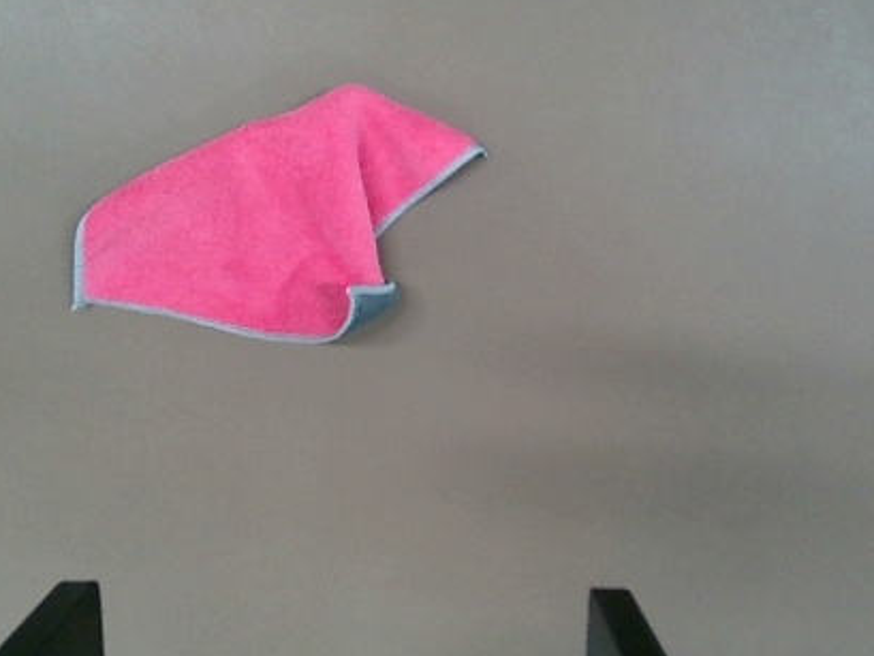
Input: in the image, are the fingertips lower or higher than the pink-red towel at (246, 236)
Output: Lower.
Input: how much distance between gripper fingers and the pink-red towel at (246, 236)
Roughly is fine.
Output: 42 cm.
